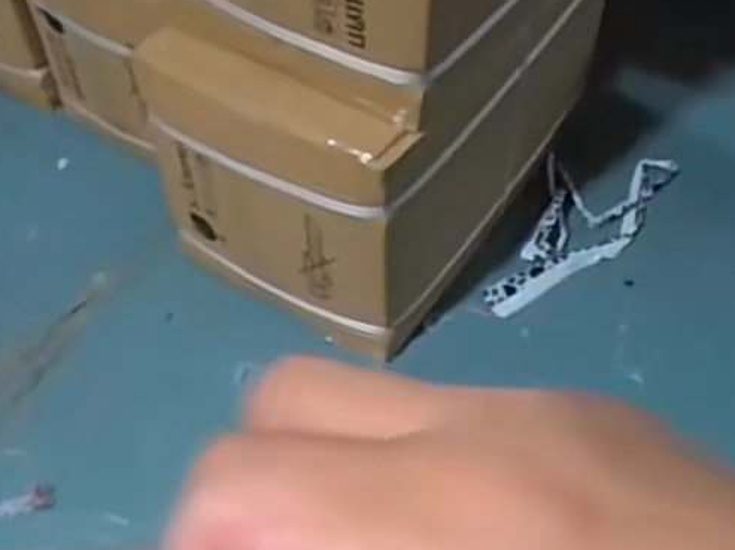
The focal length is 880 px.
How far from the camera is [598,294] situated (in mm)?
958

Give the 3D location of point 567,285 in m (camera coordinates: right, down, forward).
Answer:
(0.218, 0.011, 0.962)

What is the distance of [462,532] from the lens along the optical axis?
10.9 centimetres

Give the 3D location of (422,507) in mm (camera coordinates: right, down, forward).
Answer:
(7, 29, 112)

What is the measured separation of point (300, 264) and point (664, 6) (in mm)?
570

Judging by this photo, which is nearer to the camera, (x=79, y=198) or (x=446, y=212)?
(x=446, y=212)

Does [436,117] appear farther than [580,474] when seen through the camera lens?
Yes

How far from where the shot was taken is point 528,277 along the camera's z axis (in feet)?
3.176

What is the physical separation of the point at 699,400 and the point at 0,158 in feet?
3.885

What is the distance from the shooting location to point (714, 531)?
0.116m

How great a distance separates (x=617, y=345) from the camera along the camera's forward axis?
923 millimetres

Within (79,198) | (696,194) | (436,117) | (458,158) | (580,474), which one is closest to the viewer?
(580,474)

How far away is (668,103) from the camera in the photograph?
3.531 ft

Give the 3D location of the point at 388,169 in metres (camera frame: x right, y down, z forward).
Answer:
(0.017, -0.086, 0.709)

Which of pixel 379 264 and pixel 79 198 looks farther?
pixel 79 198

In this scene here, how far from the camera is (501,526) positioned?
0.109 metres

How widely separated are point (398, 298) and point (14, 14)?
24.82 inches

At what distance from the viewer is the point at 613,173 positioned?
106.0cm

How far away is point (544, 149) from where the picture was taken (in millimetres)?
1050

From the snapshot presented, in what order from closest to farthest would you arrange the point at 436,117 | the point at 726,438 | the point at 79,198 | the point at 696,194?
1. the point at 436,117
2. the point at 726,438
3. the point at 696,194
4. the point at 79,198

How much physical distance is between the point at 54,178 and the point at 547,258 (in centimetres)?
97.1

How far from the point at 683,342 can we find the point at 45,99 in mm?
862

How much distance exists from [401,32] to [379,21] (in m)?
0.018
